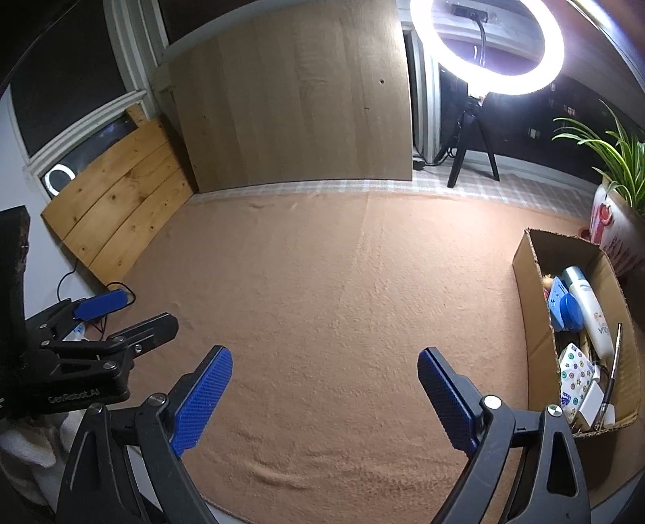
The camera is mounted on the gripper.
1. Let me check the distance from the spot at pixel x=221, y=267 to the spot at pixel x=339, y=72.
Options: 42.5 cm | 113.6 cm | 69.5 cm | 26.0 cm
42.5 cm
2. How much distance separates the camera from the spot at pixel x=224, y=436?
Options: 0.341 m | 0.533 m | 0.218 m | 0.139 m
0.218 m
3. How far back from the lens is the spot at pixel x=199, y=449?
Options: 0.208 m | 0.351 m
0.208 m
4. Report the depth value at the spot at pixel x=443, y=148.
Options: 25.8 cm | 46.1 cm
46.1 cm
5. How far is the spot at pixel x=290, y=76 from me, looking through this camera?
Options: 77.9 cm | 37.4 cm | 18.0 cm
37.4 cm
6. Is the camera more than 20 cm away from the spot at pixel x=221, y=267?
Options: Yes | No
Yes
